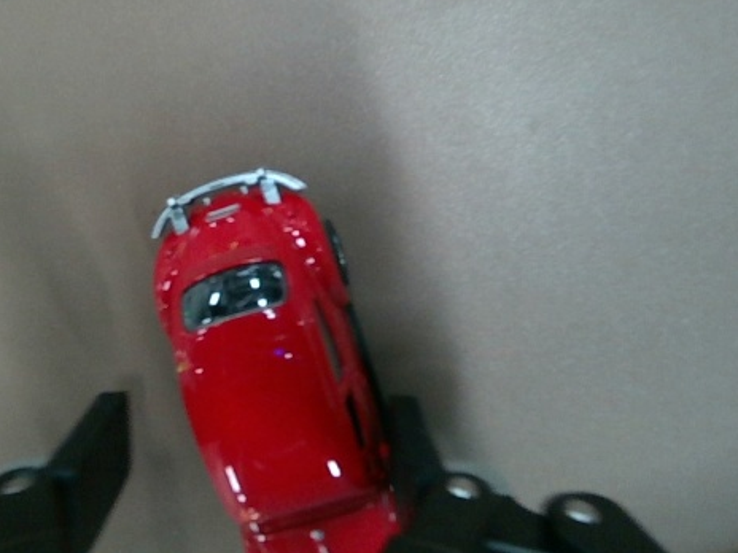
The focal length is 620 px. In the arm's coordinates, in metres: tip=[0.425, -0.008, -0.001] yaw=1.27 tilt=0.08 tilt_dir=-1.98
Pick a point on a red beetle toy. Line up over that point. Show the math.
Red beetle toy: pixel (268, 375)
Going straight down, the gripper lands at: (262, 424)
Gap right in the image ≈ 0.006 m
Gap up in the image ≈ 0.027 m
Image right, in the arm's axes = (cos(yaw), sin(yaw)) = (cos(1.27), sin(1.27)) = (0.296, 0.955)
Image up, in the arm's axes = (-sin(yaw), cos(yaw)) = (-0.955, 0.296)
Move = gap right * image right + gap up * image up = 0.006 * (0.296, 0.955) + 0.027 * (-0.955, 0.296) = (-0.024, 0.014) m
Target = tip + move = (0.425, -0.008) + (-0.024, 0.014) = (0.401, 0.006) m
Distance to move = sqrt((-0.024)^2 + 0.014^2) = 0.028 m
Lined up before moving (within 0.02 m)? 0.028 >= 0.02, so no
